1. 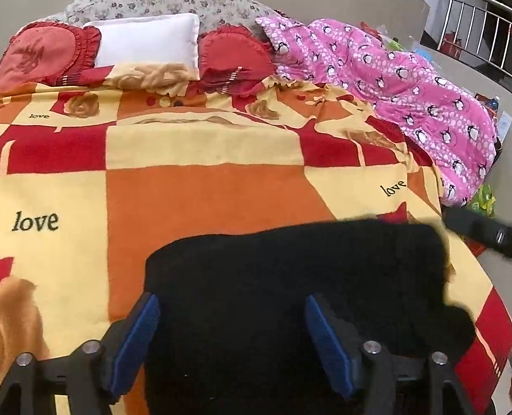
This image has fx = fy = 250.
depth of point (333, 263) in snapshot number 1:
15.8cm
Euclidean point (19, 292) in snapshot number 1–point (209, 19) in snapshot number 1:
95.3cm
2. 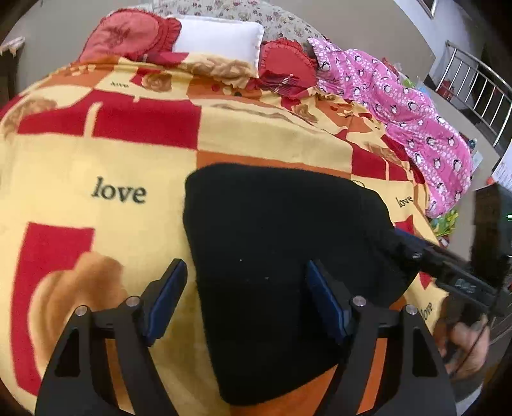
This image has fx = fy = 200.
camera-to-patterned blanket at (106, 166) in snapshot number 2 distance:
15.0cm
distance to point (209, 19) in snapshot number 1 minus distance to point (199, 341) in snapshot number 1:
59.8cm
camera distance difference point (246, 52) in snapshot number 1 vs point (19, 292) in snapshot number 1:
62.6cm
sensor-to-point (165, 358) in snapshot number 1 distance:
11.0cm
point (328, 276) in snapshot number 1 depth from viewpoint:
15.3cm
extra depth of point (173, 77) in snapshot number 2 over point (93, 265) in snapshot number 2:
37.4cm
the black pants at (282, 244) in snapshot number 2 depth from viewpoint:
11.6cm
